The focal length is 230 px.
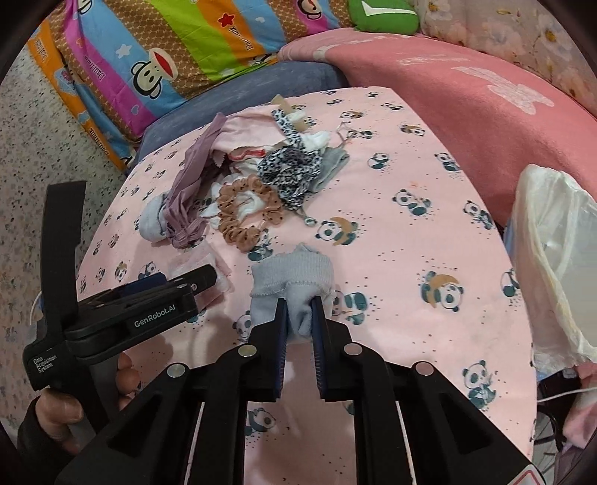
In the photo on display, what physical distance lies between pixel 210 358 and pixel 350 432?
12.1 centimetres

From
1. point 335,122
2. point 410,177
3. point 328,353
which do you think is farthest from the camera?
point 335,122

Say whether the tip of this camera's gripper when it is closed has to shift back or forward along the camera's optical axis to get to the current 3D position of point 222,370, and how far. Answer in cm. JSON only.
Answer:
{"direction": "back", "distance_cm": 6.4}

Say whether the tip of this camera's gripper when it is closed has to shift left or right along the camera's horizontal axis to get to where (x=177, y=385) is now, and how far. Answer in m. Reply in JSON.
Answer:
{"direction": "left", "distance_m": 0.040}

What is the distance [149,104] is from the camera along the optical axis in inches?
25.17

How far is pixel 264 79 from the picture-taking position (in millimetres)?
622

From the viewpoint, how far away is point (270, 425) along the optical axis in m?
0.126

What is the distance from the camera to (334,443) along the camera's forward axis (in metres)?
0.110

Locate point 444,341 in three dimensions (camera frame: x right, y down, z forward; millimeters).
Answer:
(99, 62, 127)

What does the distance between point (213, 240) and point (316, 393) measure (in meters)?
0.178

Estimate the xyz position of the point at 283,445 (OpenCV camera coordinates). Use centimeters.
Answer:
(-1.2, 13.2, 11.6)

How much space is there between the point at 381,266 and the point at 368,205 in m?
0.064

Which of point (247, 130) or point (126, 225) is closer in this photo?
point (247, 130)

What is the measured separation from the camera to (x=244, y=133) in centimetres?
22.1

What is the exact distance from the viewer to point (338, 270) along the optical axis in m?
0.178

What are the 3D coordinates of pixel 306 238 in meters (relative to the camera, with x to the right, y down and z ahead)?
(0.005, -0.012, 0.203)

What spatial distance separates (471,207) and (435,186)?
0.141 ft

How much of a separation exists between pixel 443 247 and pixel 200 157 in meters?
0.257

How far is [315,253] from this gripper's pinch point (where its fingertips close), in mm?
36

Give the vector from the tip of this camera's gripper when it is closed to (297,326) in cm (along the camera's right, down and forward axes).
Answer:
(-0.2, 0.1, -1.7)

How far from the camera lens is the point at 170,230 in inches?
8.62

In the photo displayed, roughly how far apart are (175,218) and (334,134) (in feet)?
0.744

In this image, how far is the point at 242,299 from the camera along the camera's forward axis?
0.613 ft

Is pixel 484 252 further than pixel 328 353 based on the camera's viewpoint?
Yes

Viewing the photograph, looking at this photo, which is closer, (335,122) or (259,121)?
(259,121)

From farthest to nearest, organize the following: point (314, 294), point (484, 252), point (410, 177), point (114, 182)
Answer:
point (114, 182) → point (410, 177) → point (484, 252) → point (314, 294)

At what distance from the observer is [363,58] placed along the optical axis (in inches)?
17.02
